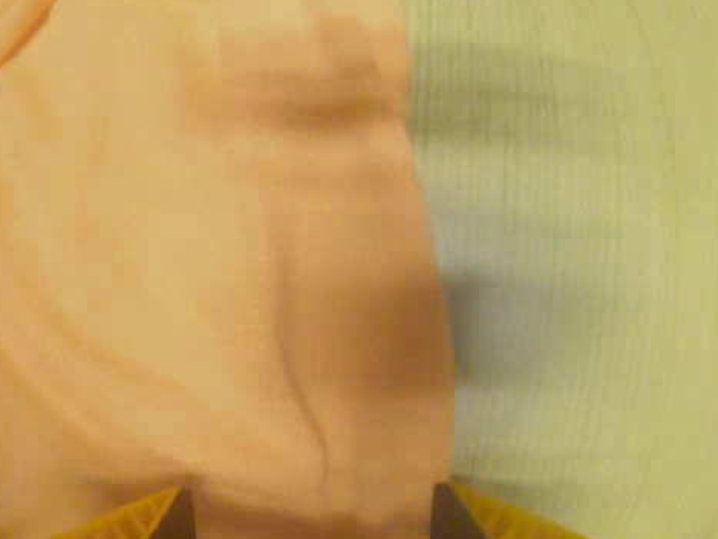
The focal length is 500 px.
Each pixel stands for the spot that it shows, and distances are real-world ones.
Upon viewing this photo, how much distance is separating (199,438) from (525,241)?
0.123 metres

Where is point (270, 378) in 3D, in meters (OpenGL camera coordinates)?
(-0.026, -0.037, -0.140)

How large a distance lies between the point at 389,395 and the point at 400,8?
0.496ft

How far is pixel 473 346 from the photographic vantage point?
145 millimetres

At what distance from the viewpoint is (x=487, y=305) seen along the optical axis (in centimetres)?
14.6

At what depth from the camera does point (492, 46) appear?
15.8 centimetres

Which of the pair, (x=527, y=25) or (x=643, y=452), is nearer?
(x=643, y=452)

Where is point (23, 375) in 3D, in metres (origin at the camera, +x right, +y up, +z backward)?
(-0.118, -0.042, -0.141)

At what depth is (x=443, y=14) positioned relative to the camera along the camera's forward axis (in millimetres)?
161

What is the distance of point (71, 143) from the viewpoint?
0.148 meters

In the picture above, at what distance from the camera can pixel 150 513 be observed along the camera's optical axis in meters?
0.114

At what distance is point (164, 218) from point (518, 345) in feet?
0.390

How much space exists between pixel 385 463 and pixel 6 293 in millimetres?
147

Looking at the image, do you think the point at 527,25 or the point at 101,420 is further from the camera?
the point at 527,25

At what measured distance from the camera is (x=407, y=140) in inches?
5.90

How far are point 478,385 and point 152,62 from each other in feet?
0.551

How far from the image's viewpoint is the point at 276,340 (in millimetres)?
141

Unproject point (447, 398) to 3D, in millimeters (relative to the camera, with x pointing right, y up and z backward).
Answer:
(28, -44, -142)

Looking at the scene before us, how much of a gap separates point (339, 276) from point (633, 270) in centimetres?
9.8

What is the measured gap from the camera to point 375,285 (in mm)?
144
